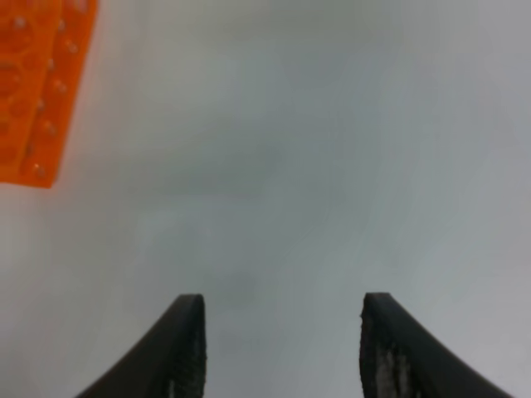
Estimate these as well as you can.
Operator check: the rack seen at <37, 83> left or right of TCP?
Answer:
left
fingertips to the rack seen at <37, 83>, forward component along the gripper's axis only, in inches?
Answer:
10.9 in
